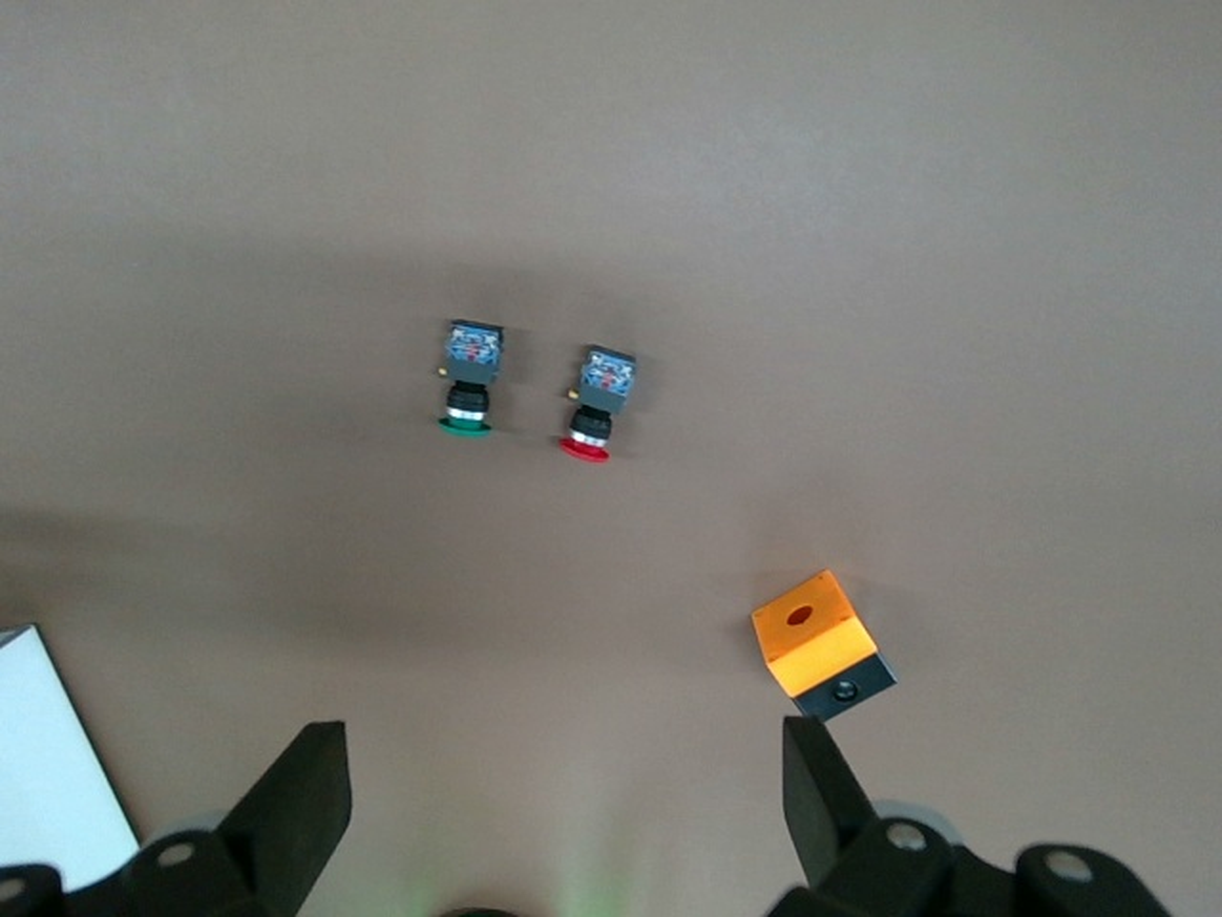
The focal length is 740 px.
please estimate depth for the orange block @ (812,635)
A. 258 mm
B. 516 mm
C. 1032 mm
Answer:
B
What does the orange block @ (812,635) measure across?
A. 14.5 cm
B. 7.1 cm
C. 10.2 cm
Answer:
B
